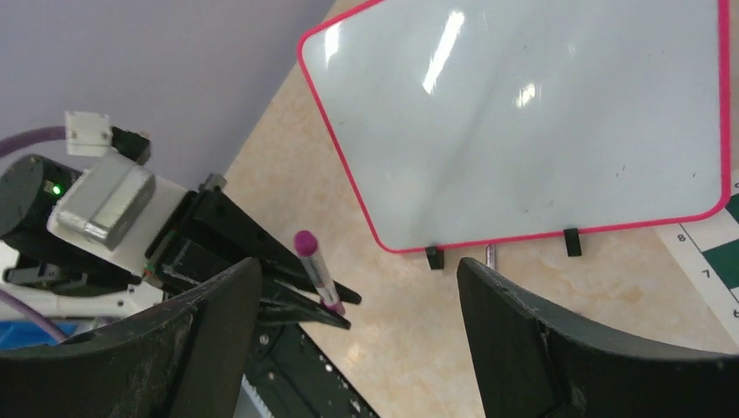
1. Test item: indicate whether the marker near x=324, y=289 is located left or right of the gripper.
left
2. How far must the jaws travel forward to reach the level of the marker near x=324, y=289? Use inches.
1.2
